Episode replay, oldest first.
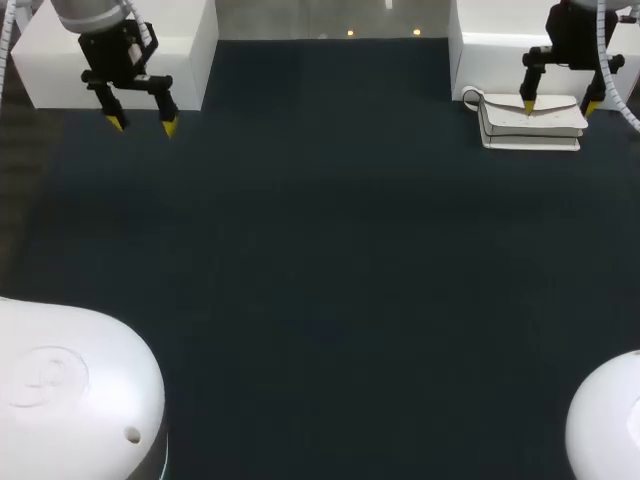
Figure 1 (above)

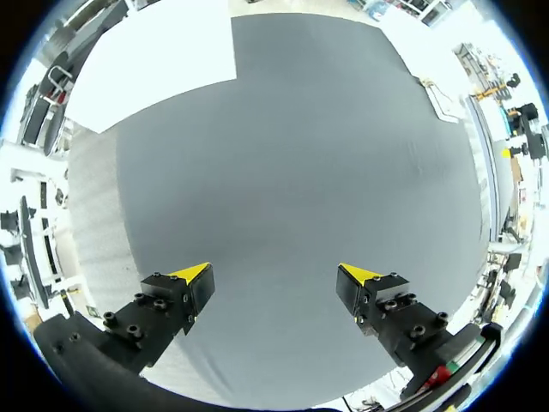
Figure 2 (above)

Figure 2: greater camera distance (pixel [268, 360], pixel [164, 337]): pixel [268, 360]
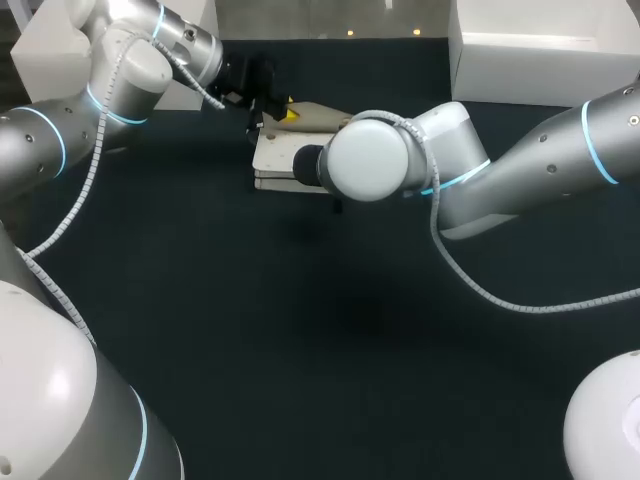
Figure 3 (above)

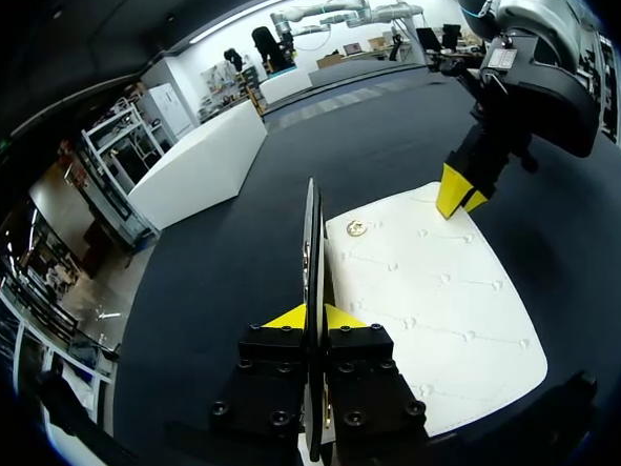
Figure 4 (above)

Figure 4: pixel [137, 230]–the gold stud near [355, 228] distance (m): 3.470
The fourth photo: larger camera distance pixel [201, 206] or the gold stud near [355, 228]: pixel [201, 206]
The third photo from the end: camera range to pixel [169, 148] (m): 0.295
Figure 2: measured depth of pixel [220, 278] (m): 0.296
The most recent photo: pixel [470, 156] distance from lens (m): 0.137
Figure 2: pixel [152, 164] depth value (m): 0.290
